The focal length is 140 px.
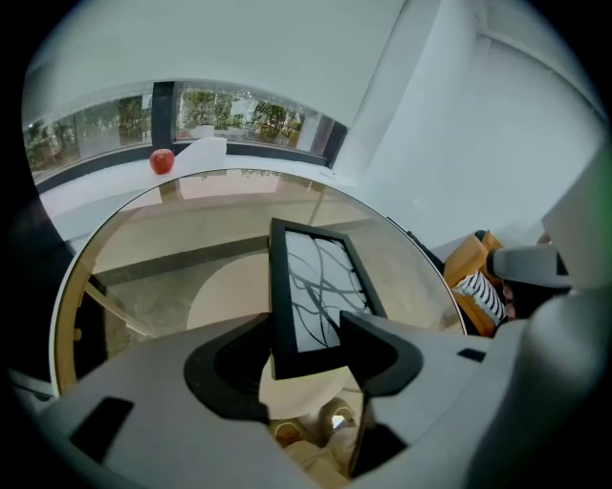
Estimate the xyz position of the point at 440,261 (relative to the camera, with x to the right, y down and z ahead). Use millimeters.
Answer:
(1467, 180, 1238)

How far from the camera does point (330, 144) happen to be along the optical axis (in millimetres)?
820

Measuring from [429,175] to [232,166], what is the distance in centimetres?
167.8

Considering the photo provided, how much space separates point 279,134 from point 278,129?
1.17 inches

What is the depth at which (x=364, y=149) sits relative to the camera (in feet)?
2.224

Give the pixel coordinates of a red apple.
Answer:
(162,160)

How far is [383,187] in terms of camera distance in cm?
96.4

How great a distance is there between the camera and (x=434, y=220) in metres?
1.196

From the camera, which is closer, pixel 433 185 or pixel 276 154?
pixel 276 154

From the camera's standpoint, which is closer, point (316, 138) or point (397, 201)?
point (316, 138)

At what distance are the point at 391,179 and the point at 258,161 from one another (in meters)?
0.933

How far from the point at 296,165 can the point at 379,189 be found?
62.9 centimetres

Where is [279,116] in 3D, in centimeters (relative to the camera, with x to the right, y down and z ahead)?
(-14.2, -70.9, 63.3)

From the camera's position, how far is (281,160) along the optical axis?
68.5cm

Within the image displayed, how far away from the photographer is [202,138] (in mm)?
317

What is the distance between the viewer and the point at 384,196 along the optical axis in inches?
42.69

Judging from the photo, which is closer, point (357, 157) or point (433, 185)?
point (357, 157)

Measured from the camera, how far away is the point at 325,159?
0.865 metres
